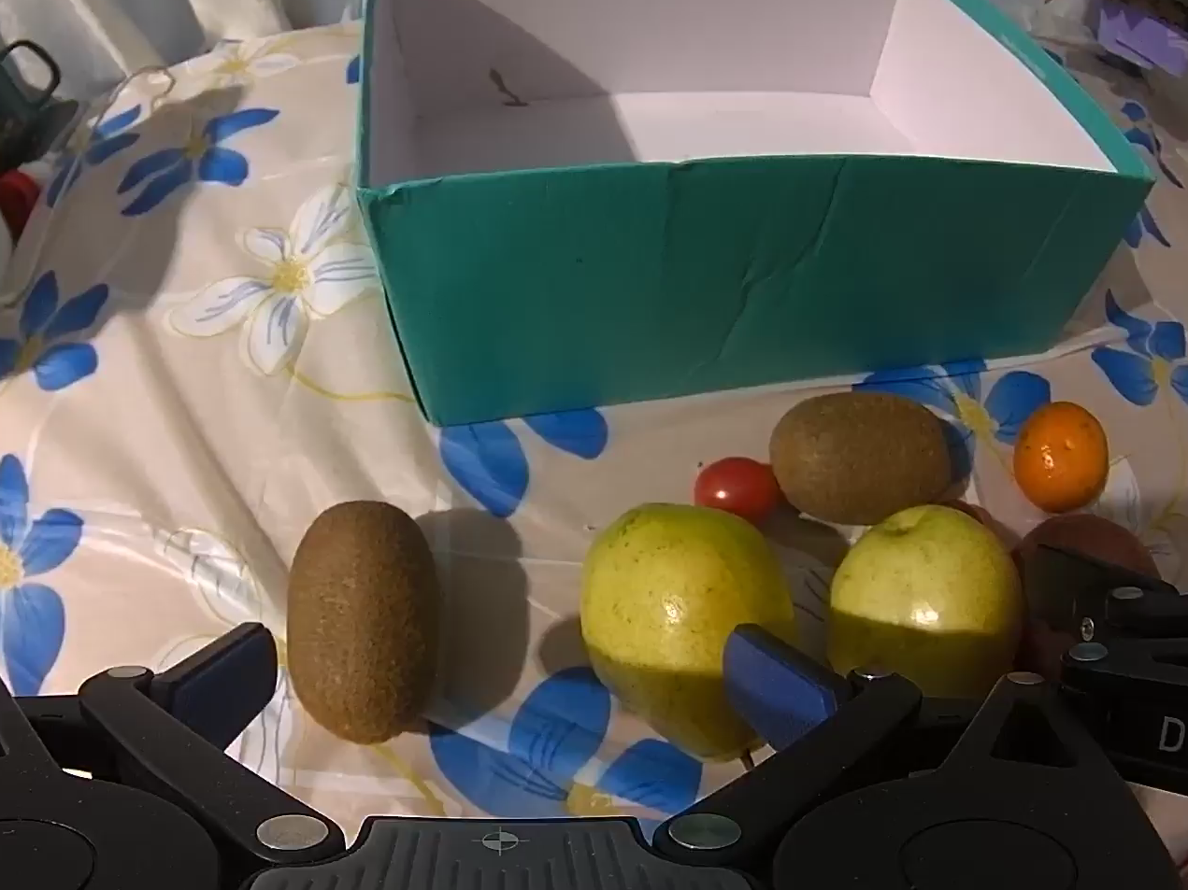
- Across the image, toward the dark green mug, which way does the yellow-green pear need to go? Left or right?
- Left
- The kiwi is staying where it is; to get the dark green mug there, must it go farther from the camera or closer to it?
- Closer
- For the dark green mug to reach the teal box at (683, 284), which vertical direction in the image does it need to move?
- Down
